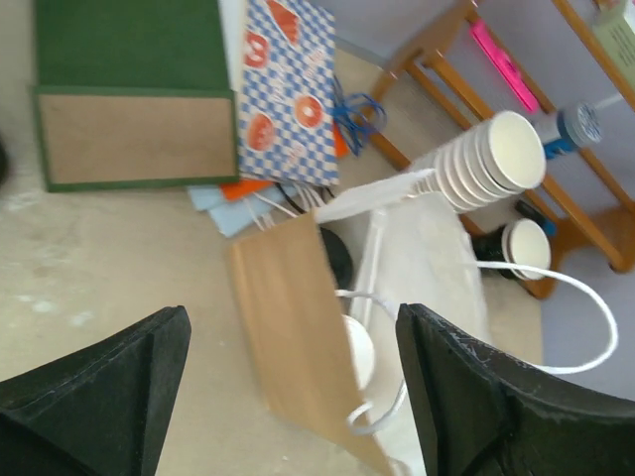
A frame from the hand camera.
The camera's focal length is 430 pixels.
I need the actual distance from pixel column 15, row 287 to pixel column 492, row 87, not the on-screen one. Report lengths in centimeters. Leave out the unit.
67.3
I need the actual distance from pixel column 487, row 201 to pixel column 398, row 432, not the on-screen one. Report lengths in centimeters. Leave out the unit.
28.8
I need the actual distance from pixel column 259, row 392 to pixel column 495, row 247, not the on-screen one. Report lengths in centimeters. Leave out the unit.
39.7
